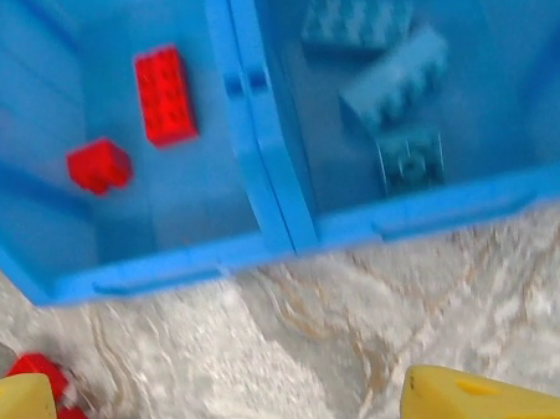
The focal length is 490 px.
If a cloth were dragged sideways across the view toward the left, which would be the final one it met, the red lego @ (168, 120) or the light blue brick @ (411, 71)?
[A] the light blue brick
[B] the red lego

[B] the red lego

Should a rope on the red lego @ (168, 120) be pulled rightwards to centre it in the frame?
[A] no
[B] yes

[B] yes

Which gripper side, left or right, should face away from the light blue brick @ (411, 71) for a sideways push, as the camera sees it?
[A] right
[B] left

[B] left

